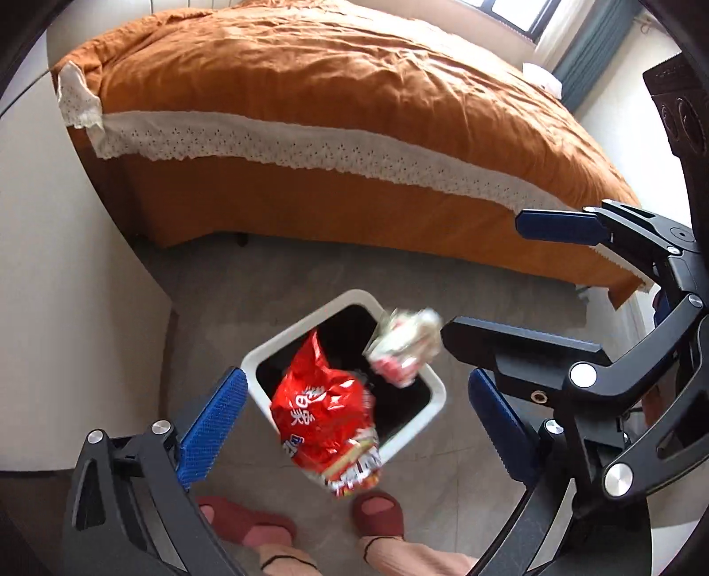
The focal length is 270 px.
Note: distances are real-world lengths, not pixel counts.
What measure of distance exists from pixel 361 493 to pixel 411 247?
1.909ft

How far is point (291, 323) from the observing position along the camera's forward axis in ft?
2.08

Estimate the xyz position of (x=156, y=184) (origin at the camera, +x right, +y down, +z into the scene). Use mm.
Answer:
(-351, -200, 357)

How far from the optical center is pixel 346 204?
0.49 meters

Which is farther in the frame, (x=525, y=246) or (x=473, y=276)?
(x=473, y=276)

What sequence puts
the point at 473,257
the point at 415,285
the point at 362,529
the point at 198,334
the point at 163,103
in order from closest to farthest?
the point at 163,103 < the point at 362,529 < the point at 198,334 < the point at 473,257 < the point at 415,285

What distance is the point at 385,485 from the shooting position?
516mm

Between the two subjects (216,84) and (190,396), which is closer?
(216,84)

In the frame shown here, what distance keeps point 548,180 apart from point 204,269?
80.9 cm

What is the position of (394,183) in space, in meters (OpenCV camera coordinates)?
(0.066, -0.192, 0.431)

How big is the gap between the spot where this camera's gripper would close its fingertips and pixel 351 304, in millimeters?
241

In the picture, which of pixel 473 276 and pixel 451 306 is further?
pixel 473 276

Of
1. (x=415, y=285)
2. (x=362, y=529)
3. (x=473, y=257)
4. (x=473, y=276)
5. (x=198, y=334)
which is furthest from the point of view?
(x=473, y=276)

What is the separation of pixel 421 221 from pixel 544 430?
0.52 metres

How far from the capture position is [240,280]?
0.65 metres

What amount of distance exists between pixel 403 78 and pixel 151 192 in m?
0.47

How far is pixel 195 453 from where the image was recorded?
6.4 cm

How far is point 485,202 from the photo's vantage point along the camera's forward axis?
462 mm

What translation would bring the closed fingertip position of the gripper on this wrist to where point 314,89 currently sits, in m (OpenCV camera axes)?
(-0.053, -0.307, 0.149)

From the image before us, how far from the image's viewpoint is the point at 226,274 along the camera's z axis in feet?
2.10

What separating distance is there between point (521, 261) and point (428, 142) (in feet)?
1.61

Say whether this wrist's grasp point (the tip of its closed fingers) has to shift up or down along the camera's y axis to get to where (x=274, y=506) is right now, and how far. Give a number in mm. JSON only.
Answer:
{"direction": "down", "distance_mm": 418}

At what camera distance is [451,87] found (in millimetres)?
326

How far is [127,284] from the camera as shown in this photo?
12.27 inches

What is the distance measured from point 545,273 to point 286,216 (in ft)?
2.56

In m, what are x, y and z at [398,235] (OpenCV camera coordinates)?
(0.093, -0.136, 0.582)

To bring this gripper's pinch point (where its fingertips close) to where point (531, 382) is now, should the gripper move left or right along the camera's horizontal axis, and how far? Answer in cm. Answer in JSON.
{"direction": "right", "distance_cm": 4.6}
